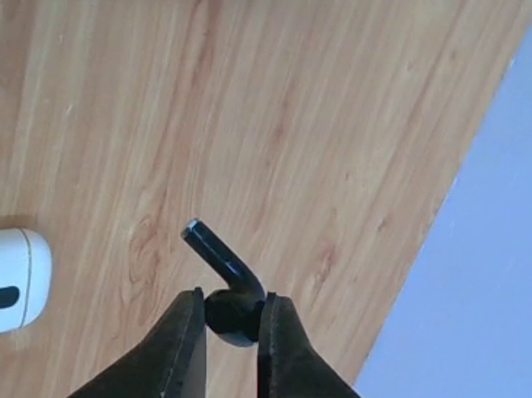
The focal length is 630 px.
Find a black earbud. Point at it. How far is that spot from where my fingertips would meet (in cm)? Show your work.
Where the fingertips would meet: pixel (224, 308), depth ≈ 14.9 cm
Black earbud: pixel (236, 302), depth ≈ 14.4 cm
Forward = object depth − fingertip depth = 14.4 − 14.9 = -0.5 cm
Right of the fingertips ≈ 0.3 cm
Down from the fingertips ≈ -0.2 cm
Total distance = √(forward² + right² + down²) = √((-0.5)² + 0.3² + (-0.2)²) = 0.6 cm
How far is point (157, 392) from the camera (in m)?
0.086
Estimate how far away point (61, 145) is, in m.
0.294
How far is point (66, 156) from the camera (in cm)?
29.8
